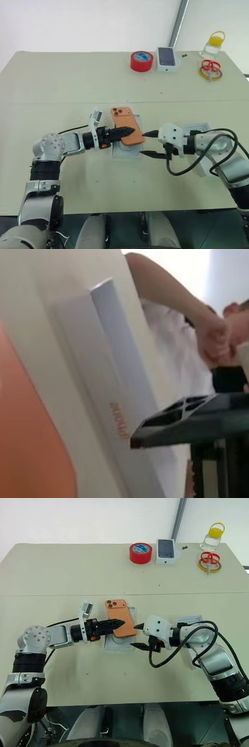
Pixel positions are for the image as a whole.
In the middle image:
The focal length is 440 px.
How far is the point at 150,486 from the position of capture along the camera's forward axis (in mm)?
331

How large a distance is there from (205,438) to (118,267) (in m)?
0.48

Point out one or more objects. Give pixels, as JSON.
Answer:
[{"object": "person", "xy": [209, 333]}]

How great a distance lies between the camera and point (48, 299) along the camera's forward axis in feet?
0.96

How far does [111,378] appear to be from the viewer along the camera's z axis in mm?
318

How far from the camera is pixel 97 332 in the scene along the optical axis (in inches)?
12.37

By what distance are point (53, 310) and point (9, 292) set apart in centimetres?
5.5

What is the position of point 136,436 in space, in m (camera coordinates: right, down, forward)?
(0.004, 0.022, 0.156)

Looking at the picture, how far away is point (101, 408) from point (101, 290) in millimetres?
109

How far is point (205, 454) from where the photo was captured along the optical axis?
21.6 centimetres

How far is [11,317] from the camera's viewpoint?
0.23 metres

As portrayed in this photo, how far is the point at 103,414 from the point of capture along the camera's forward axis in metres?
0.32

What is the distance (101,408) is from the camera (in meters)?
0.32

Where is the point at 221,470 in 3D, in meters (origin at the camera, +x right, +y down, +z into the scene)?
(0.045, 0.045, 0.207)
